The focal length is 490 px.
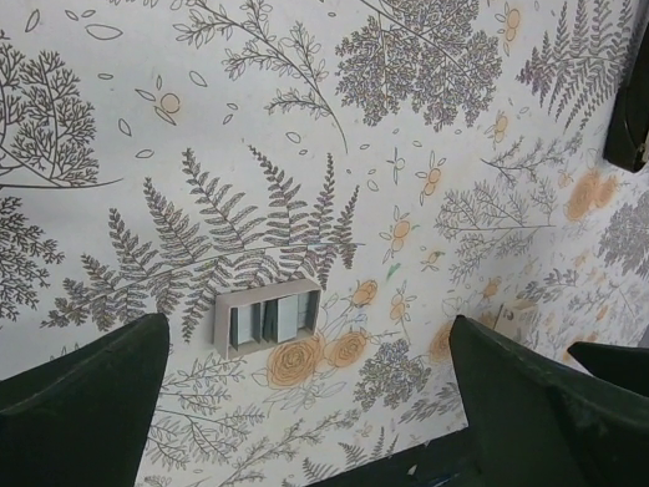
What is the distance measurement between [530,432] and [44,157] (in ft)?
0.554

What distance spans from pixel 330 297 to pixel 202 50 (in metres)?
0.148

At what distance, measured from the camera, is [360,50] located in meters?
0.227

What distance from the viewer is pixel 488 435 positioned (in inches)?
4.61

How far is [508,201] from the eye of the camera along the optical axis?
13.82 inches

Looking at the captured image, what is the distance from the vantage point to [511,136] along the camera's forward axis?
0.322 m

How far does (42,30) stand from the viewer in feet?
0.503

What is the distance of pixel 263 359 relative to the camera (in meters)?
0.267

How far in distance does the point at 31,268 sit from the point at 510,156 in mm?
286

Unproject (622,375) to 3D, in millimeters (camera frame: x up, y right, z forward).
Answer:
(-103, 232, 377)

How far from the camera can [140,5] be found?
167 mm

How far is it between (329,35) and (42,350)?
178 millimetres

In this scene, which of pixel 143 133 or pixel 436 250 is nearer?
pixel 143 133

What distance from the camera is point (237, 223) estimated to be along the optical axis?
224 millimetres

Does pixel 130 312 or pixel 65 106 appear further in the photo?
pixel 130 312

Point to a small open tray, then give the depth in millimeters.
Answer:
(268,316), 243 millimeters

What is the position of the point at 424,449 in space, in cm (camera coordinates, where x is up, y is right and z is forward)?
(-18.5, 9.0, 43.2)

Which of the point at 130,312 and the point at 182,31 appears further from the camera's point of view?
the point at 130,312
